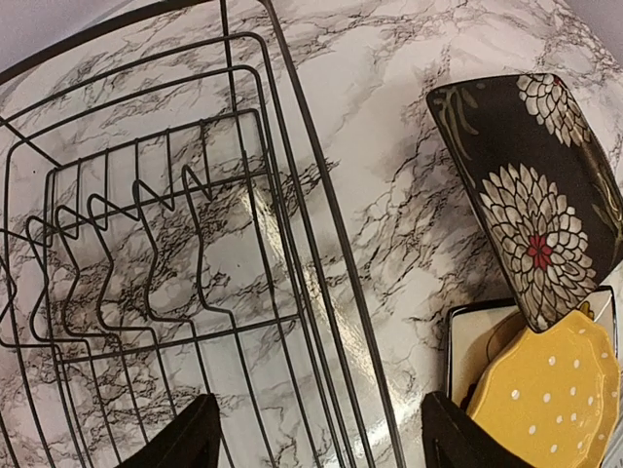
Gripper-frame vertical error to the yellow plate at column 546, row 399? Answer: Down 12.0 centimeters.
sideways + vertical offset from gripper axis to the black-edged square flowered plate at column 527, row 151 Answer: Right 17.5 centimeters, up 6.1 centimeters.
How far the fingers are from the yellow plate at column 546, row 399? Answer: 23.9 centimeters.
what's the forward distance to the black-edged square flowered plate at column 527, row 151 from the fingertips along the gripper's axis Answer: 18.1 centimeters.
